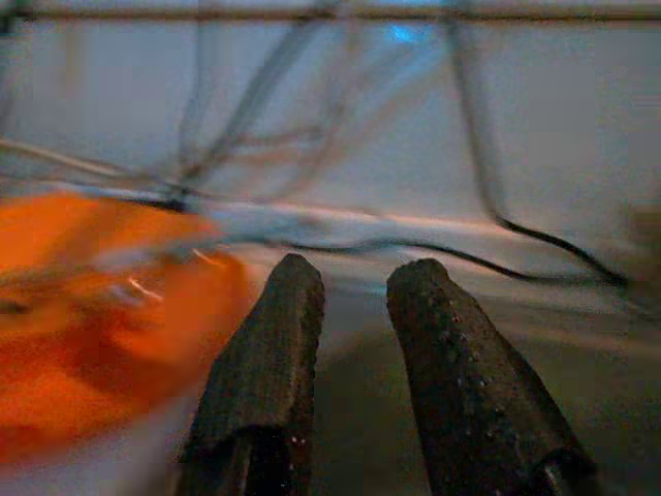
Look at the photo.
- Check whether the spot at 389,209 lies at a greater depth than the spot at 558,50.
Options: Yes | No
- Yes
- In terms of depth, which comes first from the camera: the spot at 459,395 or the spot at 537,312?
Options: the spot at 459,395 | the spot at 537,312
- the spot at 459,395
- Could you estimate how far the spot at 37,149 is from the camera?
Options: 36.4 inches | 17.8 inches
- 17.8 inches
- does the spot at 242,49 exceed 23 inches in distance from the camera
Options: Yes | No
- No
